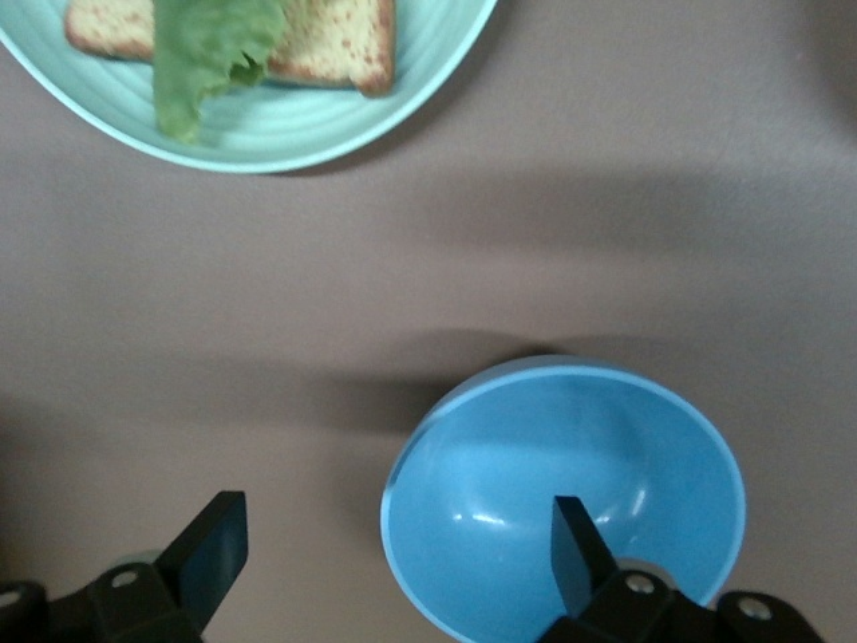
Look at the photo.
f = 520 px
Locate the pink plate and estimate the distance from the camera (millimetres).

not in frame

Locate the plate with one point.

(269, 121)

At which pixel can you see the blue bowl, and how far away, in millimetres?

(522, 449), 239 millimetres

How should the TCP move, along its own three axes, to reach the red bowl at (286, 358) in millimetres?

not in view

